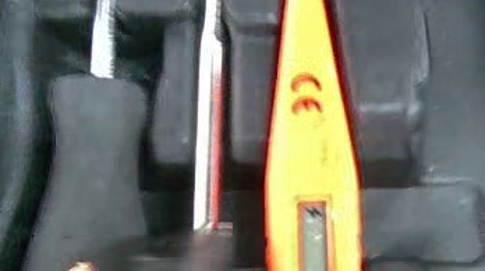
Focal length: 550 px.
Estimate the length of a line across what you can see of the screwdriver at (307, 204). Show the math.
Real size ≈ 1.7 cm
Edges: (265, 207), (358, 202)
Size in the image = sqrt((358 - 265)^2 + (207 - 202)^2) = 93 px
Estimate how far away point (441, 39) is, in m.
0.13
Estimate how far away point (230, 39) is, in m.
0.11
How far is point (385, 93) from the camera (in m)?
0.11
